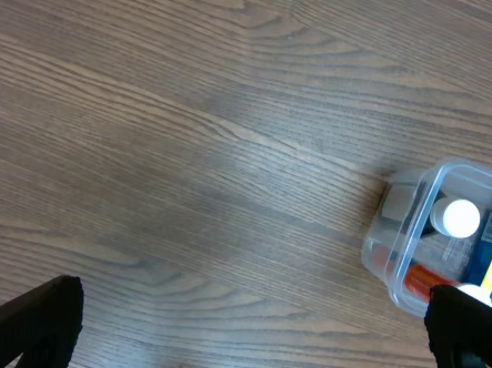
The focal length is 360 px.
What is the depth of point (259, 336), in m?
0.373
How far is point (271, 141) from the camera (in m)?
0.372
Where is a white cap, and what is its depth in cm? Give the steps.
Position in the image: (455, 217)
Opposite edges: (451, 235), (458, 199)
Apparent size = sqrt((458 - 451)^2 + (235 - 199)^2) = 37 px
Actual size: about 2.8 cm
Depth = focal length * actual size / apparent size = 360 * 2.8 / 37 = 27.2 cm
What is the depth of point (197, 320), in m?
0.366
